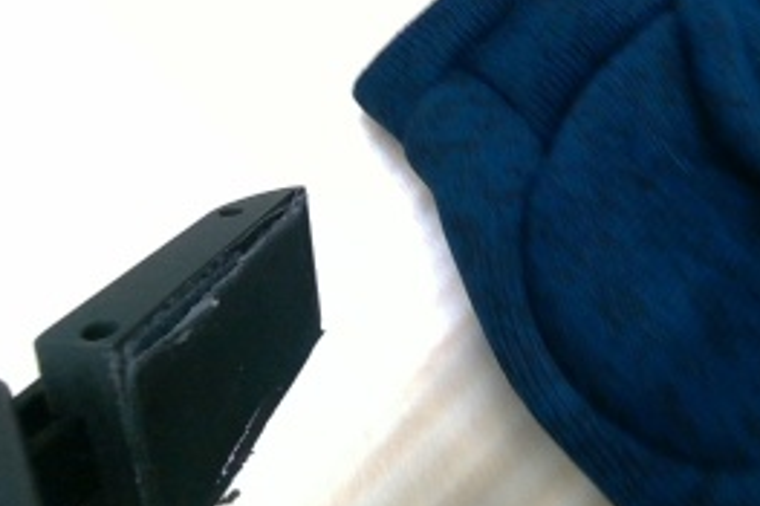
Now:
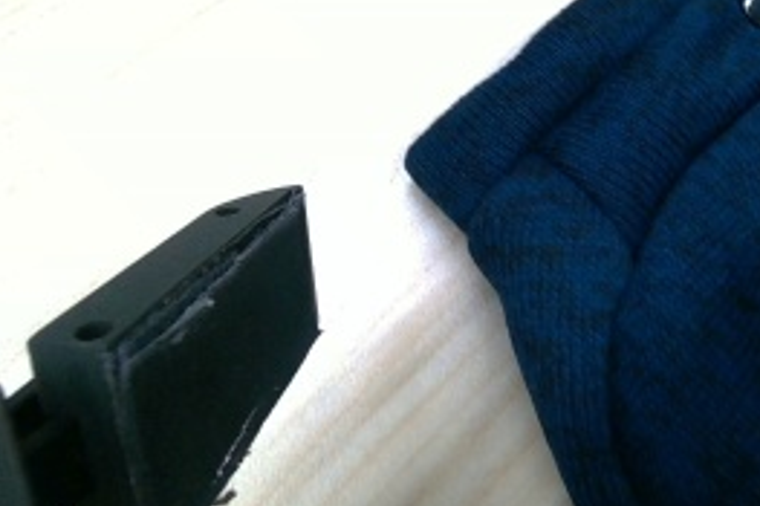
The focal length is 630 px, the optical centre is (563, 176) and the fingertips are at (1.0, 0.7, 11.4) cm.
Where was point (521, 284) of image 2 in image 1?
[446, 173]
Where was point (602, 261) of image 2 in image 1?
[515, 150]
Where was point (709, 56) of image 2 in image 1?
out of view
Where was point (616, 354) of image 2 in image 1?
[528, 226]
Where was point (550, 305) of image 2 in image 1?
[470, 188]
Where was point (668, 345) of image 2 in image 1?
[573, 216]
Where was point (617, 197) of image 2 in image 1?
[527, 97]
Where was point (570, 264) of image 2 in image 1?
[487, 153]
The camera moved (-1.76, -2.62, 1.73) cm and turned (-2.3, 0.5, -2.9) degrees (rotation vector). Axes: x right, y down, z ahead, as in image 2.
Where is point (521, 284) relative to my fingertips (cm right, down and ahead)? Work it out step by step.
In image 1: (446, 173)
Lens distortion: small
With the camera's turn undone = (446, 173) rotated by (2.3, -0.5, 2.9) degrees = (441, 142)
Parallax in y = 142 - 284 = -142 px
Pixels from centre = 142 - 176 = -34 px
Depth = (focal length * move down - pixels from centre * move ahead) / parallax = (630 * (-2.62) - (-34) * 1.73) / (-142) = (-1650.6 - (-58.82)) / (-142) = -1591.78 / (-142) = 11.2 cm
Right of the camera = (x - centre x) * depth / focal length = (521 - 563) * 11.2 / 630 = -0.7 cm
Down from the camera = (y - centre y) * depth / focal length = (284 - 176) * 11.2 / 630 = 1.9 cm
From the fingertips = (right, down, depth) - fingertips = (-0.7, 1.9, 11.2) - (1.0, 0.7, 11.4) = (-1.7, 1.2, -0.2) cm
Between the fingers? maybe
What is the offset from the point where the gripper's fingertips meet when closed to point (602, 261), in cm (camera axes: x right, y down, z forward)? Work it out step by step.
In image 1: (515, 150)
Lens distortion: small
With the camera's turn undone = (515, 150) rotated by (2.3, -0.5, 2.9) degrees = (511, 122)
Parallax in y = 122 - 261 = -139 px
Pixels from centre = 122 - 176 = -54 px
Depth = (focal length * move down - pixels from centre * move ahead) / parallax = (630 * (-2.62) - (-54) * 1.73) / (-139) = (-1650.6 - (-93.42)) / (-139) = -1557.18 / (-139) = 11.2 cm
Right of the camera = (x - centre x) * depth / focal length = (602 - 563) * 11.2 / 630 = 0.7 cm
Down from the camera = (y - centre y) * depth / focal length = (261 - 176) * 11.2 / 630 = 1.5 cm
From the fingertips = (right, down, depth) - fingertips = (0.7, 1.5, 11.2) - (1.0, 0.7, 11.4) = (-0.3, 0.8, -0.2) cm
Between the fingers? yes
